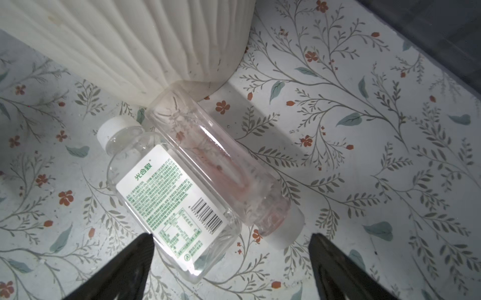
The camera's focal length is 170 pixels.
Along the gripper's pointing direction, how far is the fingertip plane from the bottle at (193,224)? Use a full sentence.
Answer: Counting only the direction the gripper points, the bottle at (193,224) is ahead of the jaw tips by 38 millimeters.
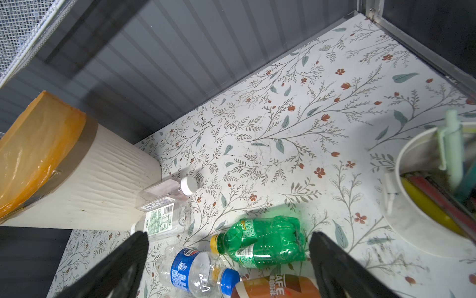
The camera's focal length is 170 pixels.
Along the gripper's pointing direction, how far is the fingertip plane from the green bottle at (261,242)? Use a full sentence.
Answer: Counting only the direction the gripper points, the green bottle at (261,242) is ahead of the jaw tips by 98 millimeters.
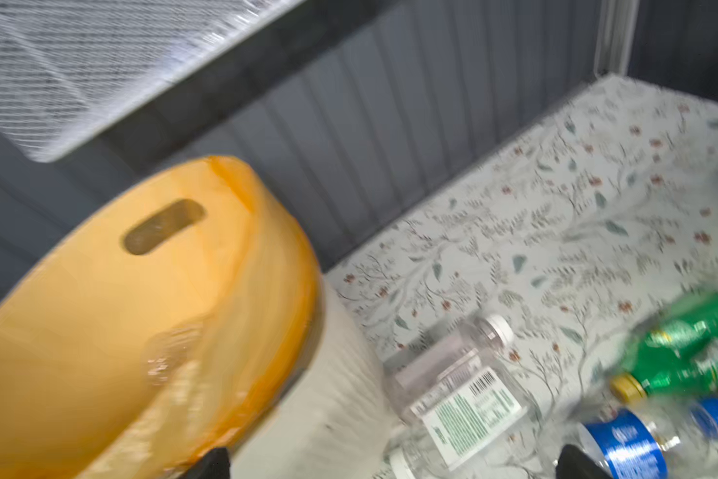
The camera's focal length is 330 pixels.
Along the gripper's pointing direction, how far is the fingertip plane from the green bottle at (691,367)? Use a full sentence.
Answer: Counting only the direction the gripper points, the green bottle at (691,367) is ahead of the jaw tips by 169 millimeters.
